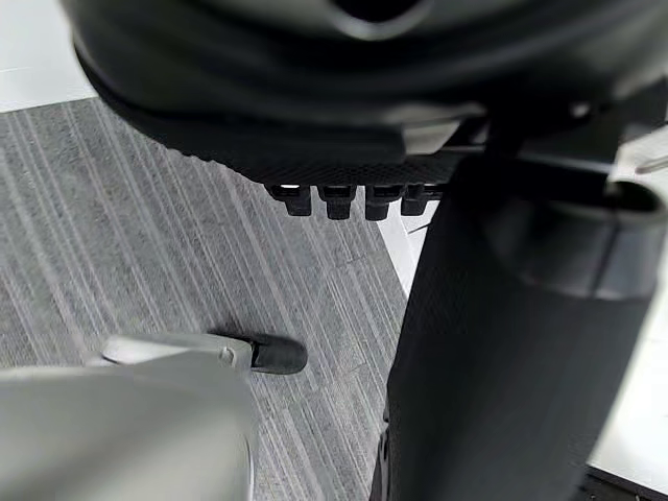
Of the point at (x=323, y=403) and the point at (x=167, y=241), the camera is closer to the point at (x=167, y=241).
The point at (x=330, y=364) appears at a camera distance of 64 centimeters.
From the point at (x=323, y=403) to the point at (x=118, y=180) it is 54 centimeters.
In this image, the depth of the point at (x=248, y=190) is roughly 61 centimeters.
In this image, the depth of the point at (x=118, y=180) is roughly 52 centimeters.
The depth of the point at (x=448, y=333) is 6 centimeters.
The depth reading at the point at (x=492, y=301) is 5 centimeters.
